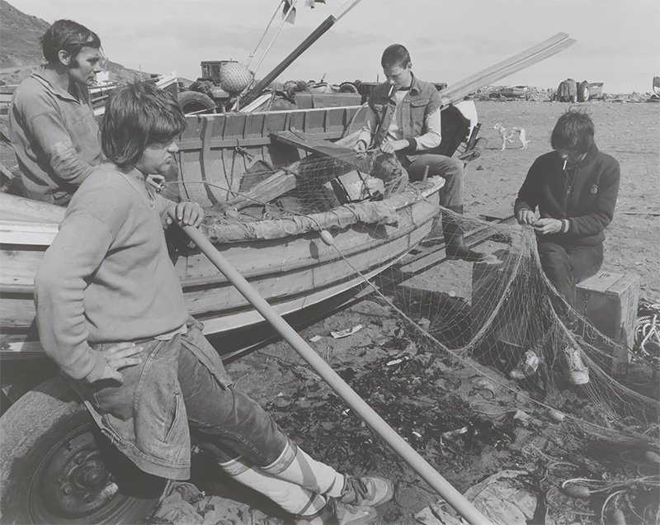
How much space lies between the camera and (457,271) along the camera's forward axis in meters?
6.51

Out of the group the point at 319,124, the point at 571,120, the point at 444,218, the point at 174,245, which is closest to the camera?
the point at 174,245

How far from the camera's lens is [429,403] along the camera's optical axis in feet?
13.5

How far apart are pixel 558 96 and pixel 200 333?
3491cm

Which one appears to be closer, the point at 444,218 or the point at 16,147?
the point at 16,147

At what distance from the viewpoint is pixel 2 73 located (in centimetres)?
1053

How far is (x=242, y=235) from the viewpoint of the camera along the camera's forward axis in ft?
12.3

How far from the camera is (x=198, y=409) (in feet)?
8.27

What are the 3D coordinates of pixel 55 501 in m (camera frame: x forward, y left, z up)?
(2.72, 1.26, -1.10)

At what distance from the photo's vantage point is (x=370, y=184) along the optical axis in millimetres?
6348

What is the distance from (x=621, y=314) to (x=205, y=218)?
119 inches

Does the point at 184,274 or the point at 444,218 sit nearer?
the point at 184,274

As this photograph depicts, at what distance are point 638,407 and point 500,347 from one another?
106 centimetres

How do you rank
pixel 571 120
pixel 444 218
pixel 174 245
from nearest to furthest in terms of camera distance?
pixel 174 245
pixel 571 120
pixel 444 218

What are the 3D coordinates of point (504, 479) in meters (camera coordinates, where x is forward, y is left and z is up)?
(3.33, -0.98, -1.22)

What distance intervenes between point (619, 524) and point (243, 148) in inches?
212

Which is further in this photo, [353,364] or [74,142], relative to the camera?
[353,364]

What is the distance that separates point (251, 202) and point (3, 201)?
102 inches

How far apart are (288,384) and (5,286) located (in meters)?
2.12

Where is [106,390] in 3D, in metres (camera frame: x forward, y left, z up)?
(2.29, 0.86, -0.49)

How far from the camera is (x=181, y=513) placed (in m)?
3.09

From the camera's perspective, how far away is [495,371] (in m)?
4.53

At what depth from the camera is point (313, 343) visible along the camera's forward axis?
16.5 feet
